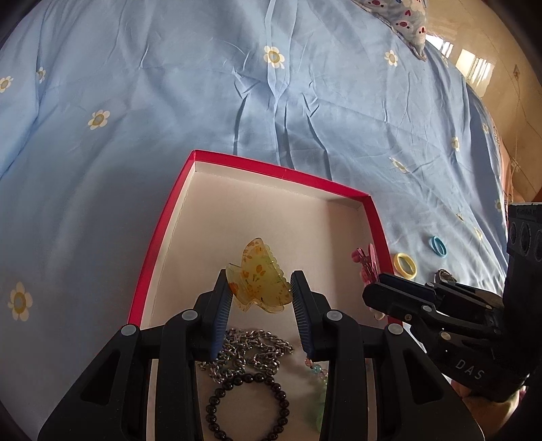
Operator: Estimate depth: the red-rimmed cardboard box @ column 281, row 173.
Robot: ~8.5 in
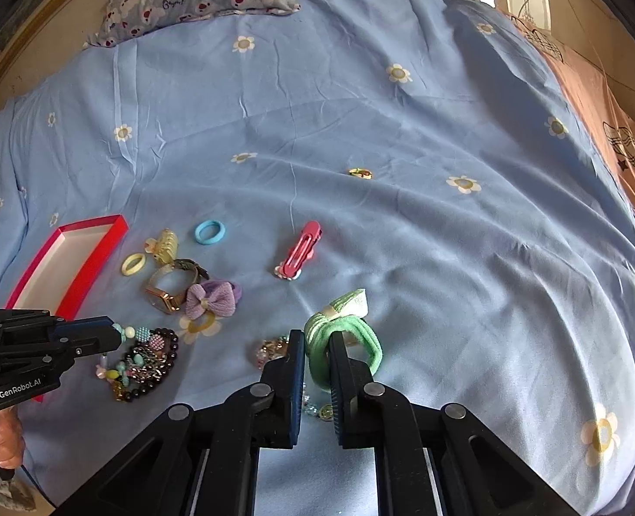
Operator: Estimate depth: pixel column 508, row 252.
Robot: ~7.6 in
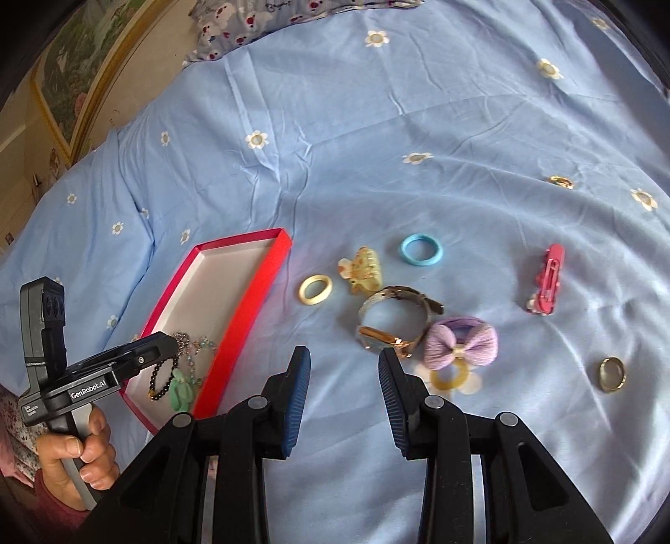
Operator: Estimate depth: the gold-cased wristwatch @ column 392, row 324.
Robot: ~7.7 in
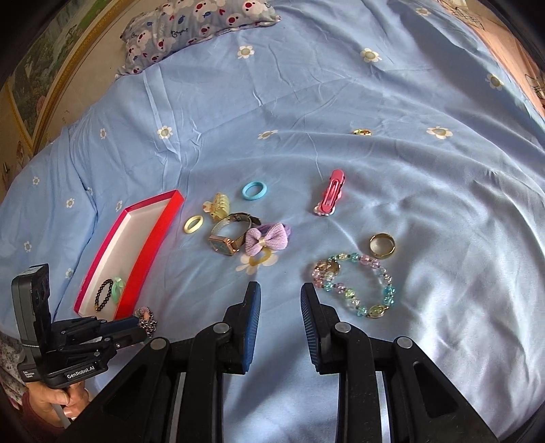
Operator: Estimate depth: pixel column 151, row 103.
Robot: ~18.3 in
